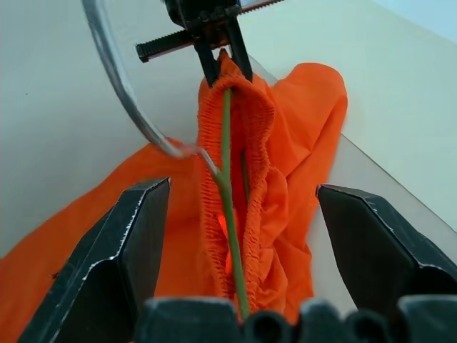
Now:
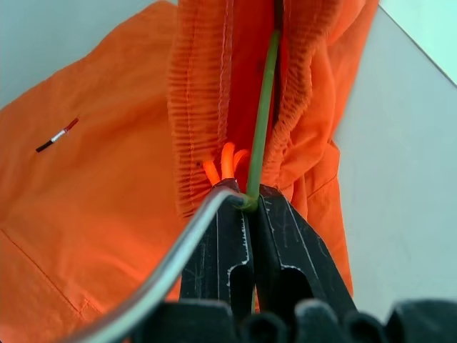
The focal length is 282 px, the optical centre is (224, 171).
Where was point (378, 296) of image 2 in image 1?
out of view
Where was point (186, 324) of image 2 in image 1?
on the gripper
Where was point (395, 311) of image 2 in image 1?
on the gripper
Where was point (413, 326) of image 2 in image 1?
on the gripper
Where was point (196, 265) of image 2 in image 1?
on the gripper
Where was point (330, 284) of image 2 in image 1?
on the gripper
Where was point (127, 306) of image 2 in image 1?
on the gripper
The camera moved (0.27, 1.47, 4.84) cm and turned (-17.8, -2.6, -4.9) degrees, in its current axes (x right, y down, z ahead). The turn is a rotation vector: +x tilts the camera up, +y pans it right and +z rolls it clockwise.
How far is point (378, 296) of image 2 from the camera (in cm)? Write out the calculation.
Match in image 1: out of view, so can't triangulate
Estimated depth ≈ 21.3 cm
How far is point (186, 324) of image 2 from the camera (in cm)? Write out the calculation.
Match in image 1: it moves with the camera, so can't triangulate
Estimated depth ≈ 4.9 cm
